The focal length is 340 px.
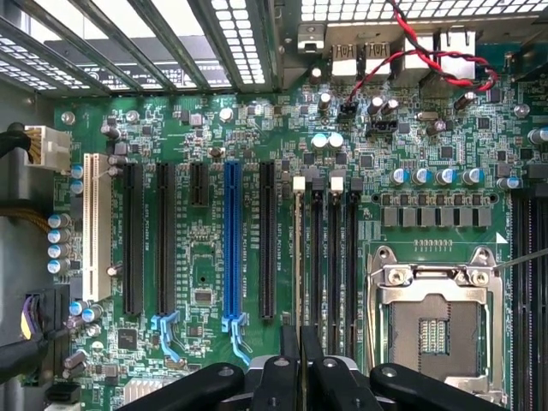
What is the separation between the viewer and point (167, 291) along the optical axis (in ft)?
0.668

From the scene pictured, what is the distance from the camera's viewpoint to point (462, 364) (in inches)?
7.58

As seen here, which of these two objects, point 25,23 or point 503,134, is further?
point 25,23

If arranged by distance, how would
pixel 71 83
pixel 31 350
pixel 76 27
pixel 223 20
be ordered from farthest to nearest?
1. pixel 76 27
2. pixel 71 83
3. pixel 31 350
4. pixel 223 20

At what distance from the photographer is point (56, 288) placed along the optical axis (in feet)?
0.661

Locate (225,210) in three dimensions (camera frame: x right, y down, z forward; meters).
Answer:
(-0.028, 0.000, 0.200)

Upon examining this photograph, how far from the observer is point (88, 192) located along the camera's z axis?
0.195 meters

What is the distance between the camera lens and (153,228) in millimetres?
207

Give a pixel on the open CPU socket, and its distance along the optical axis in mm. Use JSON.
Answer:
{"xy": [437, 317], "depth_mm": 194}

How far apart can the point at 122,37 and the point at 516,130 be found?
8.44 inches

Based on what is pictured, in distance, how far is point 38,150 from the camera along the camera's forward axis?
18.6 cm

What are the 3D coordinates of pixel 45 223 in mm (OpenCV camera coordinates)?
(-140, 9, 206)

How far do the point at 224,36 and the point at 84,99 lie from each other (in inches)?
4.79

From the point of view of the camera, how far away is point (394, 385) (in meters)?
0.098

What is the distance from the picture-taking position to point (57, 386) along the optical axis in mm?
206

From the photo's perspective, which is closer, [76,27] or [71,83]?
[71,83]

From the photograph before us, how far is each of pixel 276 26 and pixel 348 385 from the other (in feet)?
0.480

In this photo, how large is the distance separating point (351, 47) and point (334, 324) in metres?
0.158
